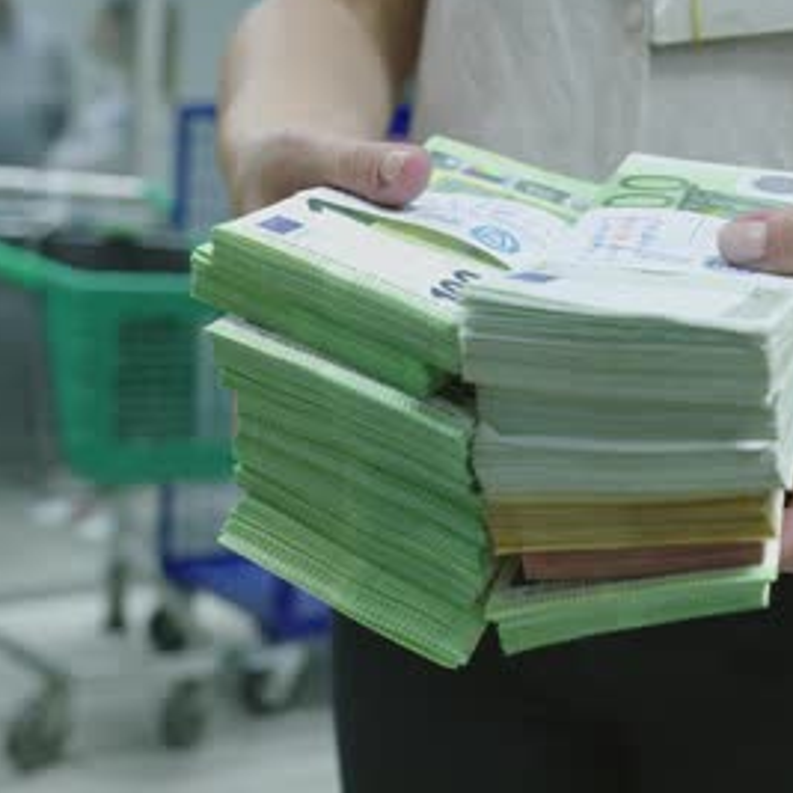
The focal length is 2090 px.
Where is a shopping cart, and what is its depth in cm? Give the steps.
Location: (126, 435)
Edges: (49, 203), (203, 732)
Size in pixels = sqrt((203 - 49)^2 + (732 - 203)^2) = 551 px
True size: about 69.6 cm
Distance = focal length * true size / size in pixels = 2090 * 69.6 / 551 = 264.0 cm
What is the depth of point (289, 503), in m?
0.833
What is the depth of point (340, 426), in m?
0.797
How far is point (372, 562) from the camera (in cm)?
81.3
